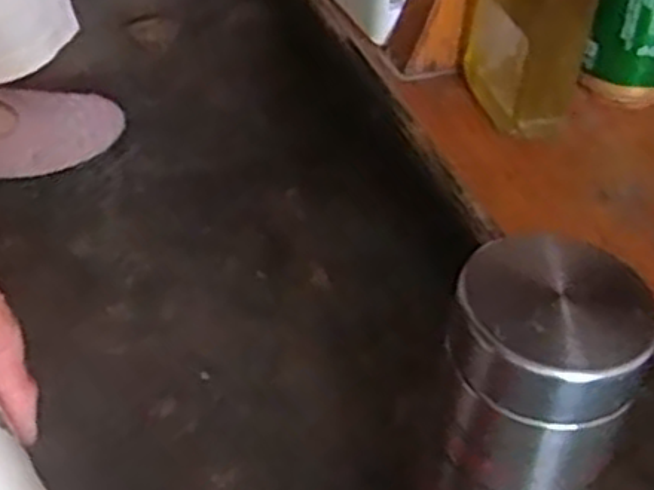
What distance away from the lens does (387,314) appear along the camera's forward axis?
0.538 metres

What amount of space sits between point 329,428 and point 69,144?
26.8cm

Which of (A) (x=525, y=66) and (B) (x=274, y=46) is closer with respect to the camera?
(A) (x=525, y=66)

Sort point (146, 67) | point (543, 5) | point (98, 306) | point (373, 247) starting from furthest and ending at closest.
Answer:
point (146, 67) > point (373, 247) > point (98, 306) > point (543, 5)

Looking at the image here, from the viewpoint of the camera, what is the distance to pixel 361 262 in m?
0.581

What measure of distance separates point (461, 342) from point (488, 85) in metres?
0.226

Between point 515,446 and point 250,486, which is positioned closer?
point 515,446

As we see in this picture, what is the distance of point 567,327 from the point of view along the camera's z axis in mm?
276

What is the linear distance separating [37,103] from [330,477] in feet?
1.044

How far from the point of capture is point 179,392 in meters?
0.487

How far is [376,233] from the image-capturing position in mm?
607

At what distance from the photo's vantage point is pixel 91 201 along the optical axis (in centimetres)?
60.4

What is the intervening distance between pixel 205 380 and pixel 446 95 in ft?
0.652

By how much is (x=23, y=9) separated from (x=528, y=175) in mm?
276

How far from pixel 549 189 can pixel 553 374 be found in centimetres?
19.3

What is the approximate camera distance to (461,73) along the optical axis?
515 millimetres

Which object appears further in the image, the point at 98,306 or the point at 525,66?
the point at 98,306

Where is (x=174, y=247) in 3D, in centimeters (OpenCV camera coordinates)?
(-9.2, 0.1, 57.5)

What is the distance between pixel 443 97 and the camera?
19.85 inches

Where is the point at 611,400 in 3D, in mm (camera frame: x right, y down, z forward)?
(84, 46, 272)

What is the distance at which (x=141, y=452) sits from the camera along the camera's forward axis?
461mm

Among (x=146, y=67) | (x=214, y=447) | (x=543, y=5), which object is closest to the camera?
(x=543, y=5)

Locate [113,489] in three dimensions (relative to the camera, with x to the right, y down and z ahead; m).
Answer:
(-0.099, 0.114, 0.446)
